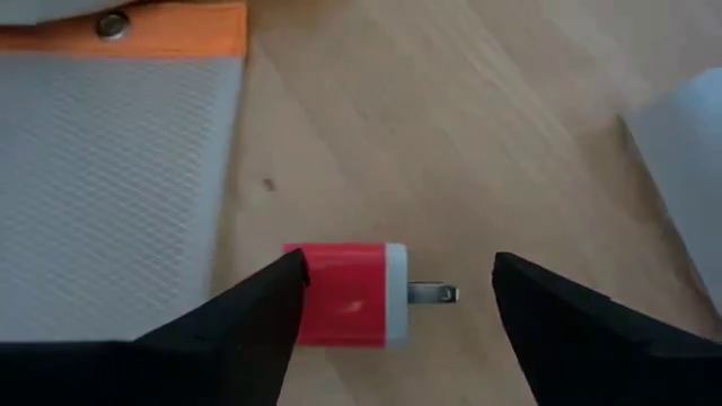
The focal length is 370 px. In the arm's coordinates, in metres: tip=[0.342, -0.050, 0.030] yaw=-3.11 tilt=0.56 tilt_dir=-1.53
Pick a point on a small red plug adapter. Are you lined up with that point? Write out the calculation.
Small red plug adapter: at (343, 294)
Where the gripper would land: (397, 267)
Offset right in the picture ~ -0.016 m
Offset up in the picture ~ -0.008 m
Picture right, in the arm's axes = (cos(yaw), sin(yaw)) = (cos(-3.11), sin(-3.11)) = (-1.000, -0.032)
Picture up, in the arm's axes = (-sin(yaw), cos(yaw)) = (0.032, -1.000)
Move = offset right * picture right + offset up * picture up = -0.016 * (-1.000, -0.032) + (-0.008) * (0.032, -1.000) = (0.016, 0.009) m
Goal = tip + move = (0.342, -0.050) + (0.016, 0.009) = (0.358, -0.041) m
Distance to move = sqrt(0.016**2 + 0.009**2) = 0.018 m
Lined up (within 0.02 m)? 0.018 < 0.02, so yes
